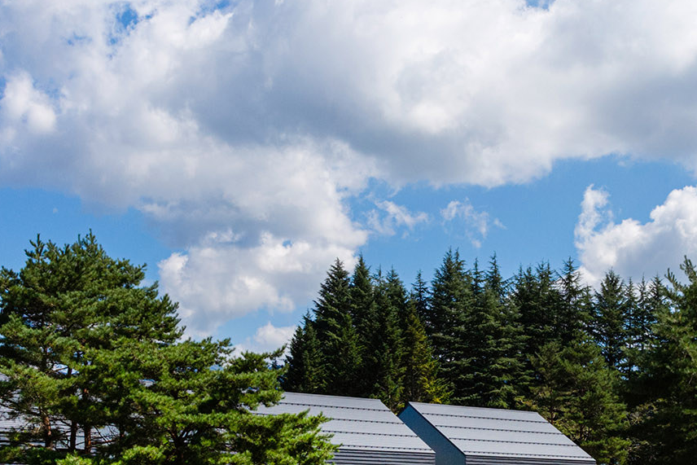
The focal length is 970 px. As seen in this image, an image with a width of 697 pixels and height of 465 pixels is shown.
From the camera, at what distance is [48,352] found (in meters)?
34.9

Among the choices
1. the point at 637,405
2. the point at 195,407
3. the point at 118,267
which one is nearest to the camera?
the point at 195,407

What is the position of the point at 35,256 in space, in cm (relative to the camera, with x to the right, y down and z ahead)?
(-1126, 92, 3689)

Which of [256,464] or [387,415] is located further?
[387,415]

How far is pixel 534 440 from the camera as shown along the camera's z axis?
203 ft

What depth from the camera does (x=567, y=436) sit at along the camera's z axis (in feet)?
216

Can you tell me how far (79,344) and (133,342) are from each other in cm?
173

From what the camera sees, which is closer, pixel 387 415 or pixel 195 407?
pixel 195 407

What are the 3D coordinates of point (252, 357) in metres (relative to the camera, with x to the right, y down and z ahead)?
(-3.06, 4.11, 32.10)

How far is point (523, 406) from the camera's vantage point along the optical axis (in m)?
76.3

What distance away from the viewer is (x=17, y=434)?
3444 cm

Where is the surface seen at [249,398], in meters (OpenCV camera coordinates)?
(-3.14, 5.41, 31.90)

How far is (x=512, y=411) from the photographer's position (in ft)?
213

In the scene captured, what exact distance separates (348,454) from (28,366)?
2422cm

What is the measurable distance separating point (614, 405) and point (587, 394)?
7.06 feet

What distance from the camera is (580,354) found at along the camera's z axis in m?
74.1

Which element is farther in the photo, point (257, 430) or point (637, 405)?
point (637, 405)

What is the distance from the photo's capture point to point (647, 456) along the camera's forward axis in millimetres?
68125

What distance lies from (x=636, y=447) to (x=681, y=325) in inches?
1036

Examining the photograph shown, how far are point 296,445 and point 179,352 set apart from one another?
491cm

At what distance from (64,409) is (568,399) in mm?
47791

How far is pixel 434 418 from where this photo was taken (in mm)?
60482

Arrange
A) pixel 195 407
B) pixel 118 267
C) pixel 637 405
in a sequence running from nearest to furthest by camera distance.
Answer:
pixel 195 407, pixel 118 267, pixel 637 405
